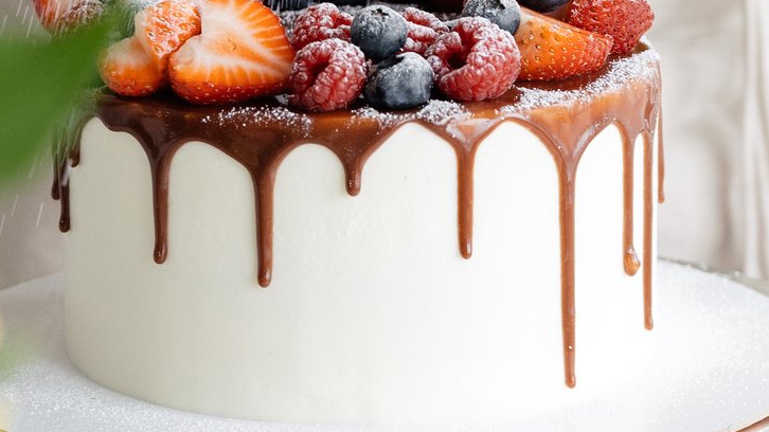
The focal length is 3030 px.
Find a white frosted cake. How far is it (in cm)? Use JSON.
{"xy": [372, 197], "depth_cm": 86.4}
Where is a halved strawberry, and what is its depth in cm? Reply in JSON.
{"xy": [232, 53], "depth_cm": 88.6}
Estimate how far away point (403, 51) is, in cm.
89.0
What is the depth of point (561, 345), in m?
0.883
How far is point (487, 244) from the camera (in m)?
0.872
